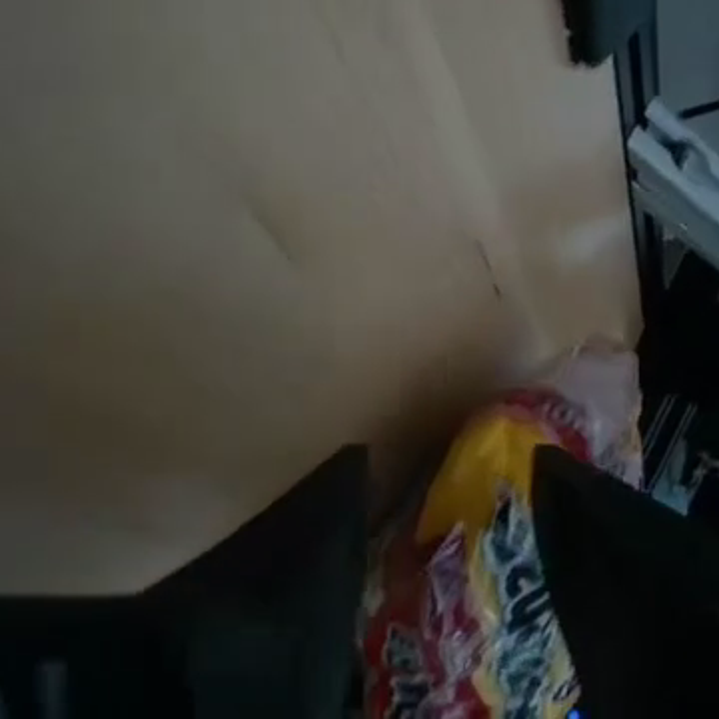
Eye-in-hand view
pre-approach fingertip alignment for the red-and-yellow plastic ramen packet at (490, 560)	right by 0.6 cm, then down by 1.8 cm
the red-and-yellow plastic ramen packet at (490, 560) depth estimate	11.8 cm
